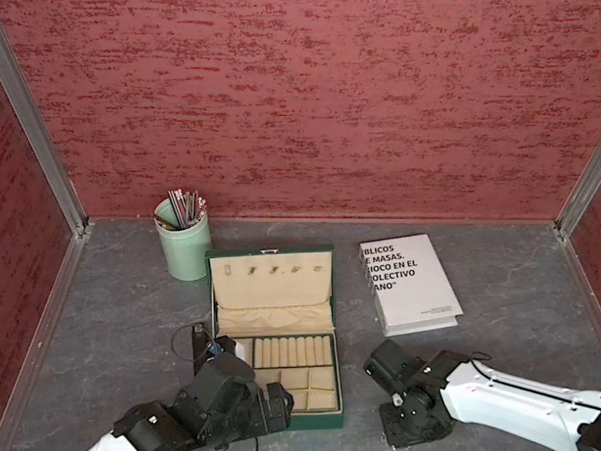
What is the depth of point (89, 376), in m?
0.974
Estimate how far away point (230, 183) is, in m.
1.182
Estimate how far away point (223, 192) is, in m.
1.210
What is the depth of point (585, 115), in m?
1.047
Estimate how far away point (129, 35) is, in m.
0.922
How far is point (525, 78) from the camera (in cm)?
98.3
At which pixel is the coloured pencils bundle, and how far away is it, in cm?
(187, 207), 106.1 cm
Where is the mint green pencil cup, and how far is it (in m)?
(187, 250), 1.032 m
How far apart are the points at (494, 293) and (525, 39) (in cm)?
50.4
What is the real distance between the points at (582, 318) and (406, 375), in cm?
57.2
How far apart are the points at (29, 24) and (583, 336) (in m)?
1.212
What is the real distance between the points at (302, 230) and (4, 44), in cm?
68.8
